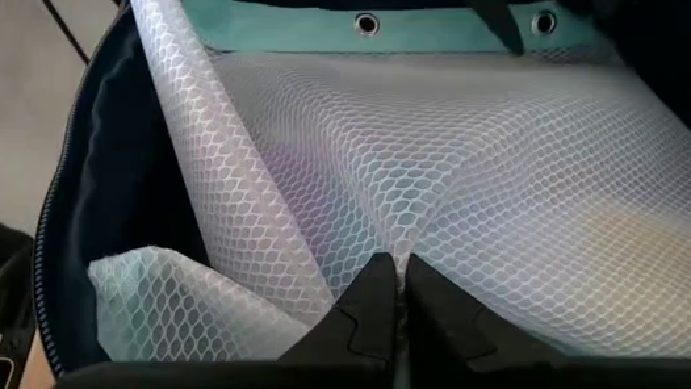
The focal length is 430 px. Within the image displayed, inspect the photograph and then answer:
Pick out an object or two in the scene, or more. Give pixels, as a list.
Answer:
- white mesh bag (468,199)

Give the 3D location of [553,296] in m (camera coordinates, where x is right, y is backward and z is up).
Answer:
(0.068, -0.137, -0.033)

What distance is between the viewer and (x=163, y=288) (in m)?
0.106

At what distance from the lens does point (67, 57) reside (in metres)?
1.773

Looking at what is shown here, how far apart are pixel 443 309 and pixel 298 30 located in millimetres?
190

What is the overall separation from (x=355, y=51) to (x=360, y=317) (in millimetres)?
187

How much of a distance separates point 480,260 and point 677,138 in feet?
0.442

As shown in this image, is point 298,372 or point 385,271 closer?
point 298,372

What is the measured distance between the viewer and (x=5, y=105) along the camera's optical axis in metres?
1.730

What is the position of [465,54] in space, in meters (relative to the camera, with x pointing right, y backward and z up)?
(0.067, -0.236, 0.078)

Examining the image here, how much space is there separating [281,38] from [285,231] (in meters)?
0.148

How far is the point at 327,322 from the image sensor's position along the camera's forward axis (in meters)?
0.068

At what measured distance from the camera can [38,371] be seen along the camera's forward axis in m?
0.287

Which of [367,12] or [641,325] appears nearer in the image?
[641,325]

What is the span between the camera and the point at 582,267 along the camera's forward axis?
145 mm

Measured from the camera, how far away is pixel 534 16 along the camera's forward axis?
22.8cm

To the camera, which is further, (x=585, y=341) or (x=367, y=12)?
(x=367, y=12)

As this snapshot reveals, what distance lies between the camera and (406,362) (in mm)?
88
